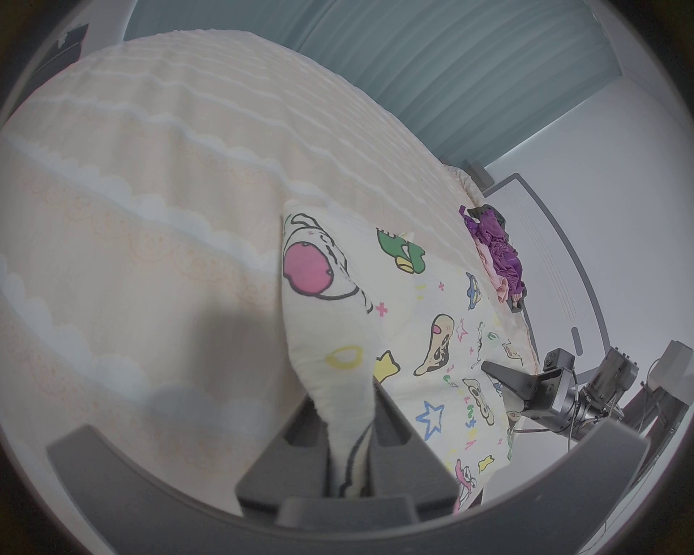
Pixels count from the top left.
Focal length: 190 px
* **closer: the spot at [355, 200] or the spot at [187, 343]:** The spot at [187, 343].
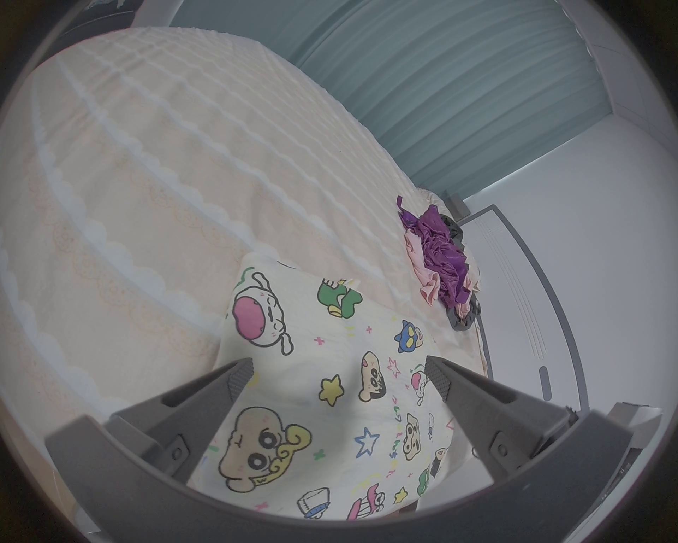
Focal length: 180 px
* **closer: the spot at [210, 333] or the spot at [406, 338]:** The spot at [210, 333].
